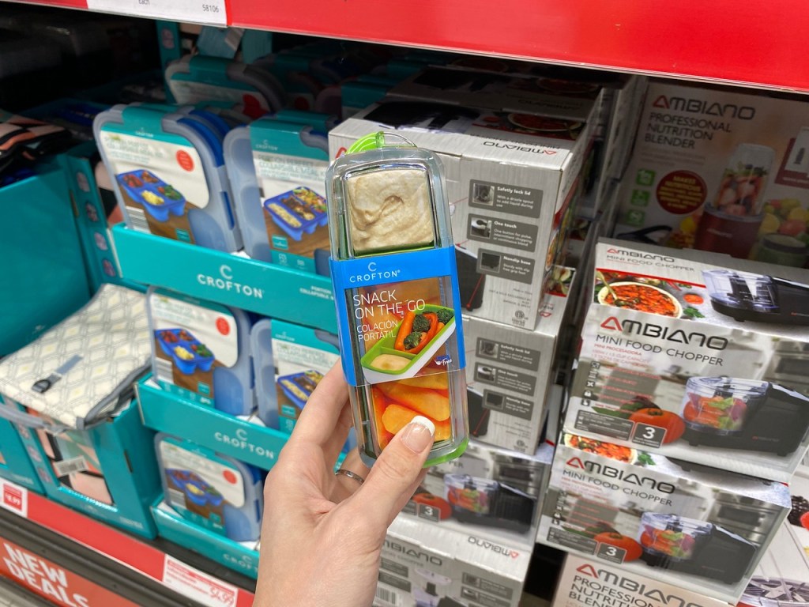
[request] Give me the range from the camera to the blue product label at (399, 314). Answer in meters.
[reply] 0.487
